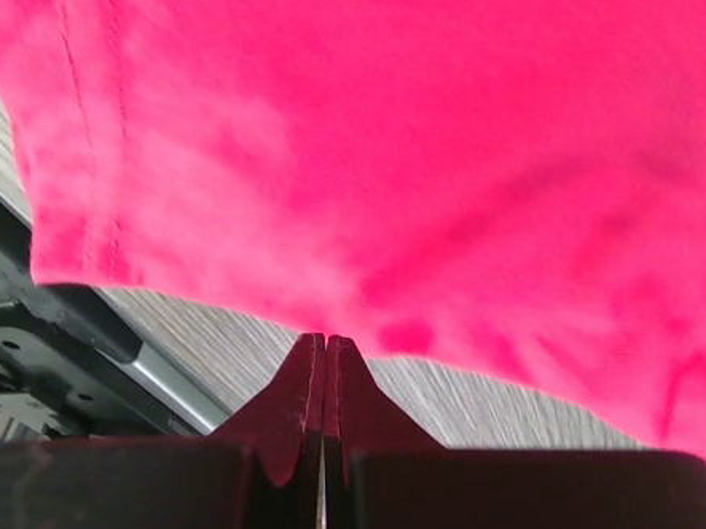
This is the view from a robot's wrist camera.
Compared with pixel x=265, y=129, is pixel x=545, y=13 farther from the camera? Reply YES or NO. Answer: NO
Find the distance between pixel x=223, y=48 and the camera. Reply in plain English. Answer: The depth is 4.2 inches.
I'd like the distance from the camera to pixel x=370, y=185. Reply in plain English. Answer: Somewhere near 5.3 inches.
